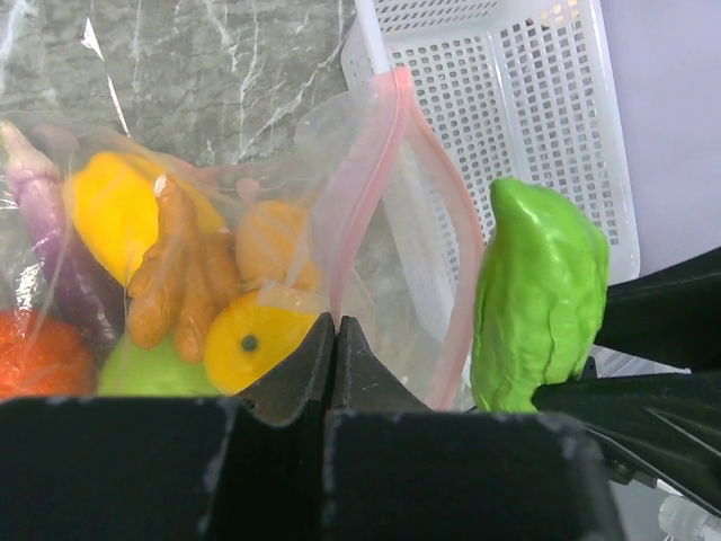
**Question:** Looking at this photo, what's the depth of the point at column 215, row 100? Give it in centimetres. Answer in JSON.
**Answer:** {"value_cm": 34.2}

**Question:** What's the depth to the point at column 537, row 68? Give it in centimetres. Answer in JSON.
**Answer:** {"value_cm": 45.4}

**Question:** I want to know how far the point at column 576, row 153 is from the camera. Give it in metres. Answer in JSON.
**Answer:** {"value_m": 0.463}

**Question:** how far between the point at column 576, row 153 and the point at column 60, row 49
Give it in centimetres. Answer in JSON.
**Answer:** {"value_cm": 46.3}

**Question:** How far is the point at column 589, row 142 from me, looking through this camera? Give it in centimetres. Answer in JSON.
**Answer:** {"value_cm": 45.0}

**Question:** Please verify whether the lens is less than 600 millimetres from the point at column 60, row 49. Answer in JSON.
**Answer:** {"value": true}

